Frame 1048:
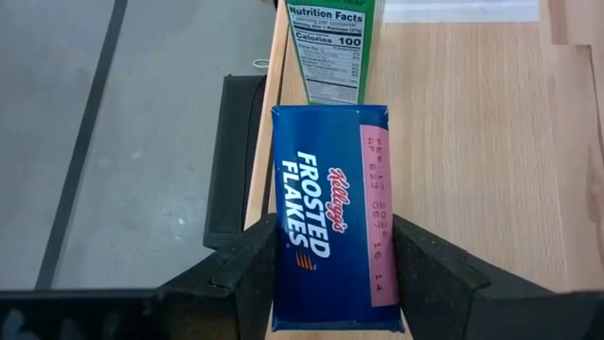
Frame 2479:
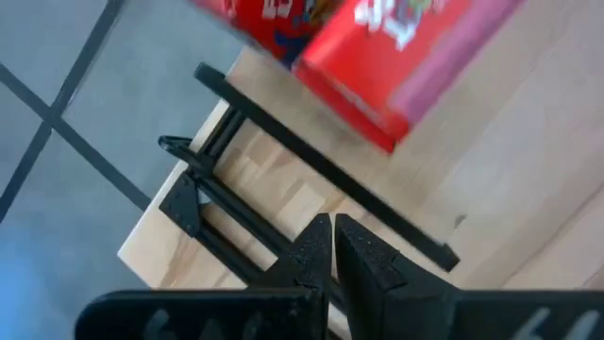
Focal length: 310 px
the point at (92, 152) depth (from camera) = 1429 mm
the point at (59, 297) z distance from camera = 1552 mm
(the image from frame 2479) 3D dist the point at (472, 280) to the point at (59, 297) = 1954 mm
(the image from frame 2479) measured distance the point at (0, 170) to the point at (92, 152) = 590 mm
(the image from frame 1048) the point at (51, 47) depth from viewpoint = 1547 mm
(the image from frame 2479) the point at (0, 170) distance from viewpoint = 1565 mm
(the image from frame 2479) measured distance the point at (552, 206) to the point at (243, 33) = 362 mm
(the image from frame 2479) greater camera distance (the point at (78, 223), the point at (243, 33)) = The point at (78, 223)
